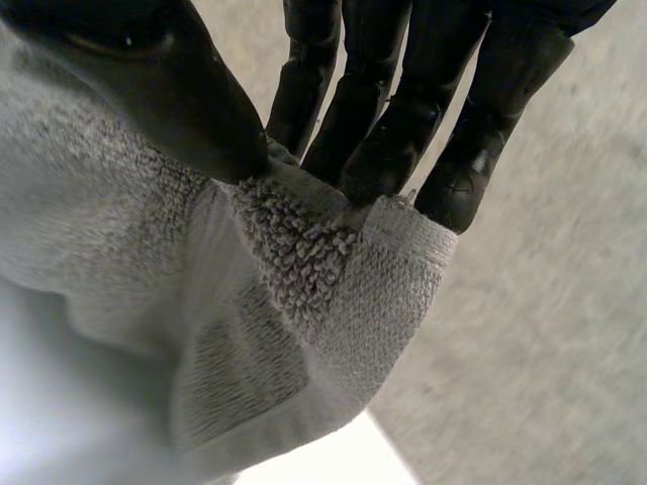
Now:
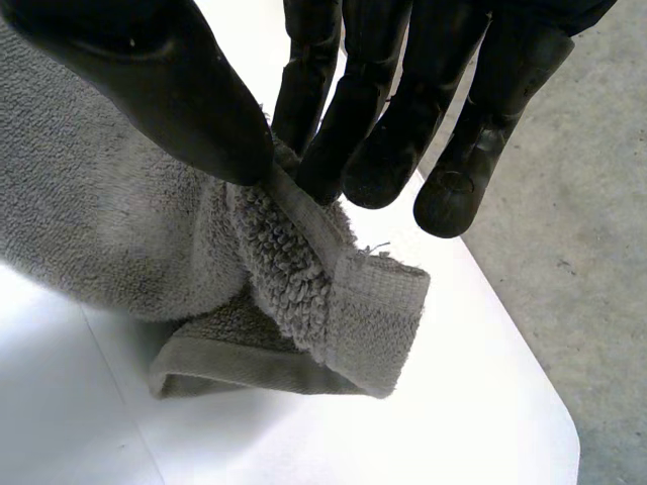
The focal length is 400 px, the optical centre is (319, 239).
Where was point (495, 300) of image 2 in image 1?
[378, 432]
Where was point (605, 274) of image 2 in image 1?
[459, 396]
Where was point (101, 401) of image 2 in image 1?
out of view
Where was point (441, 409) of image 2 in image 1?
out of view
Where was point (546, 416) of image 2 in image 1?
out of view
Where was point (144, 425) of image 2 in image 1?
out of view
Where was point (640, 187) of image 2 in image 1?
[467, 321]
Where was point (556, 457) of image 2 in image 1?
out of view
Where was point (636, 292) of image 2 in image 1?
[484, 409]
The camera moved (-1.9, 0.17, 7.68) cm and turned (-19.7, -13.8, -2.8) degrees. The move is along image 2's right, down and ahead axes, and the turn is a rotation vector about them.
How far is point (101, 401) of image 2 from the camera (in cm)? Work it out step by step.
In image 1: out of view, so can't triangulate
Depth by eye ≈ 20.0 cm
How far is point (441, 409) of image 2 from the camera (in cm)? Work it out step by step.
In image 1: out of view, so can't triangulate
Depth by eye ≈ 38.9 cm
